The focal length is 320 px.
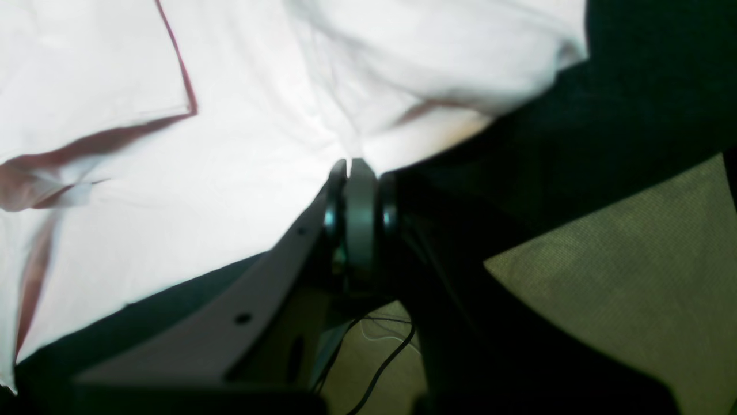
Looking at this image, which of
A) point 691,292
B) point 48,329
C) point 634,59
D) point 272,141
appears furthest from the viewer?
point 691,292

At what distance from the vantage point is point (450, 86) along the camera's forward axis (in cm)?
9.6

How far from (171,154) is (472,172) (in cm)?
13.0

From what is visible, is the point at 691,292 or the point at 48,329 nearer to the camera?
the point at 48,329

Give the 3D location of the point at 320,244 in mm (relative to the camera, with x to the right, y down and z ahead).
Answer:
(-12, 9, 80)

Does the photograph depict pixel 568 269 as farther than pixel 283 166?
Yes

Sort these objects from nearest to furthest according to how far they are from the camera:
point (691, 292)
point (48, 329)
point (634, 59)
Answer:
point (634, 59) → point (48, 329) → point (691, 292)

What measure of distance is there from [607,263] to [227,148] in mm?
961

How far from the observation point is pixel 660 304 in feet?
2.589

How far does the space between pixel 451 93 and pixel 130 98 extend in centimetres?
13.8

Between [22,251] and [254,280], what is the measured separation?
20.4 cm

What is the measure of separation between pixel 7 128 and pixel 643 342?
1197 mm

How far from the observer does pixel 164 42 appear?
0.129 metres

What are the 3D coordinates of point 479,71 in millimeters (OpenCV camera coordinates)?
(32, -40, 92)

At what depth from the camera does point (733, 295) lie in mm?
738

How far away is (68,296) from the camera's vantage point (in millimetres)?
182

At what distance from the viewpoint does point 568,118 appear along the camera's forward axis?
0.100 m

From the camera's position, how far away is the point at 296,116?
0.121m

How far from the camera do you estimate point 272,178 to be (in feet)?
0.432

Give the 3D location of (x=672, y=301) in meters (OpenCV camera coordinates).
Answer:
(0.760, 0.234, 0.779)

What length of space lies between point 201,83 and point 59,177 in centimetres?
10.1

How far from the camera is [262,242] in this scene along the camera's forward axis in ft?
0.454
